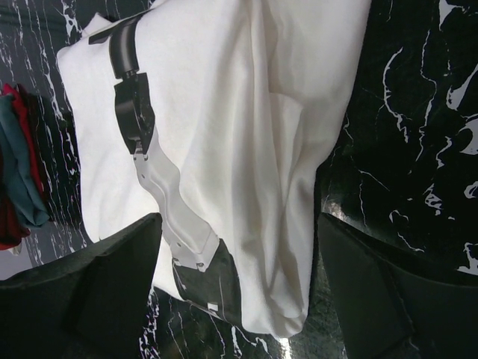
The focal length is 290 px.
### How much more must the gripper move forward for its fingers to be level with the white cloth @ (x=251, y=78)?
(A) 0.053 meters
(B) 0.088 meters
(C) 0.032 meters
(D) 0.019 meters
A

